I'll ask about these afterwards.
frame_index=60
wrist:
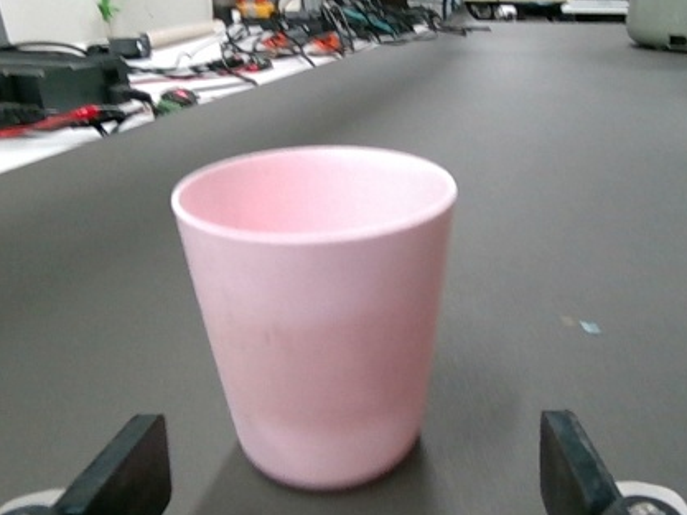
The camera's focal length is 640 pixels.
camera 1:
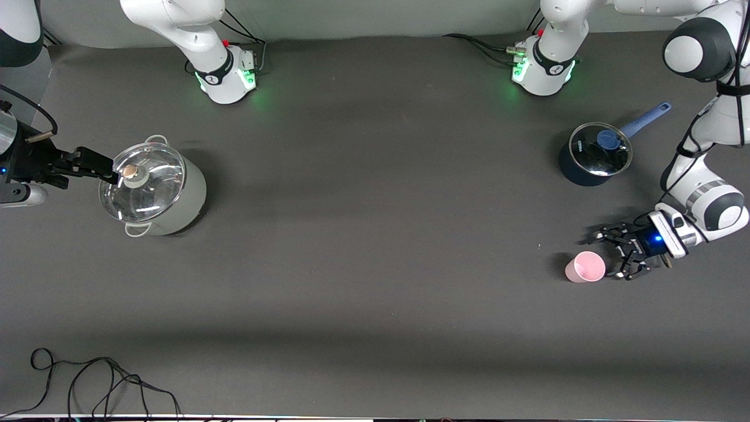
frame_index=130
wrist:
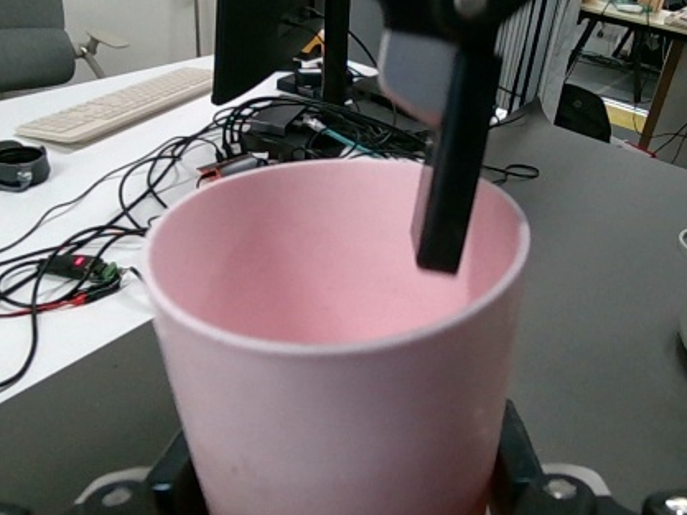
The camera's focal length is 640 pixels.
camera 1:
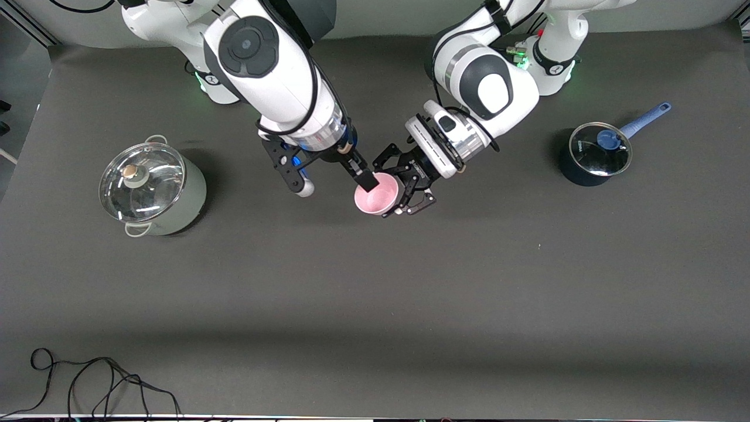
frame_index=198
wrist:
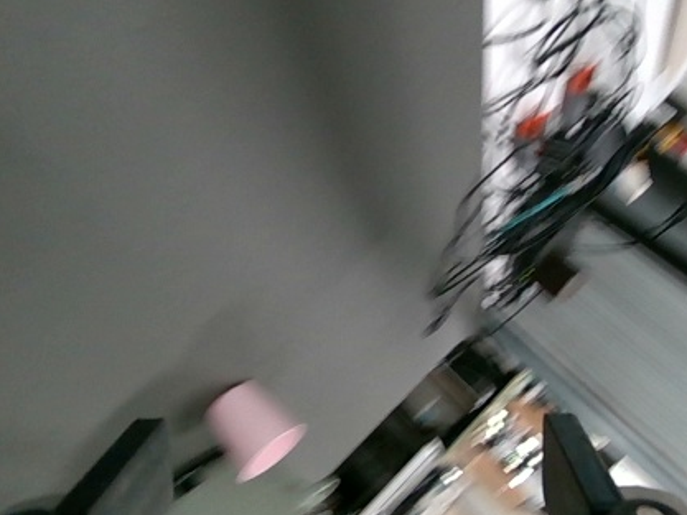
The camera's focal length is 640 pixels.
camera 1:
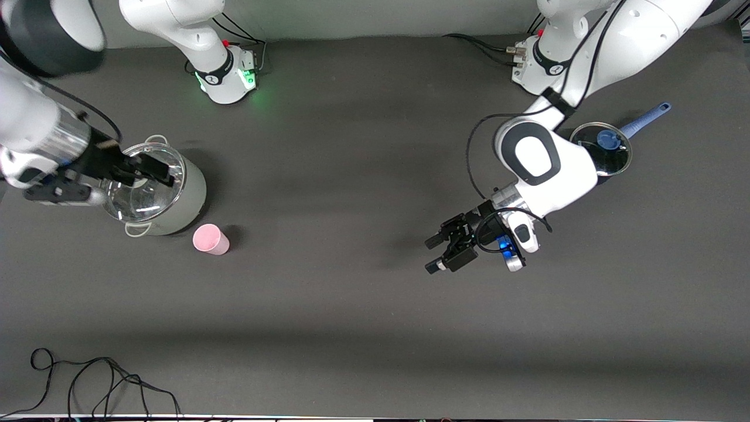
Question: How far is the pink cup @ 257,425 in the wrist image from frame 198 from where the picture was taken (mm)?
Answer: 728 millimetres

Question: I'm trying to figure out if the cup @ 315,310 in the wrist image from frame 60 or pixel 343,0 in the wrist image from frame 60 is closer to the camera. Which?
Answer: the cup @ 315,310 in the wrist image from frame 60

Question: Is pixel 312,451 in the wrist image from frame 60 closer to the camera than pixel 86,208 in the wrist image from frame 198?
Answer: yes

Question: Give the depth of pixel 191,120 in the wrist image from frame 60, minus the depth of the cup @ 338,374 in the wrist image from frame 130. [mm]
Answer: 562 millimetres

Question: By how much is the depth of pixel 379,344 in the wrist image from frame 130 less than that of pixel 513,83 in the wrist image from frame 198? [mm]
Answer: 657 millimetres

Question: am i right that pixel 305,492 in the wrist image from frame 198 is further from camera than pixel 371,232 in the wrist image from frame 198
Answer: yes

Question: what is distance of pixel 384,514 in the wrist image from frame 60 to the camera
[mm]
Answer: 177 millimetres

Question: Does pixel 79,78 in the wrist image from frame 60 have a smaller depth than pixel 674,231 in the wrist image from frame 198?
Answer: yes

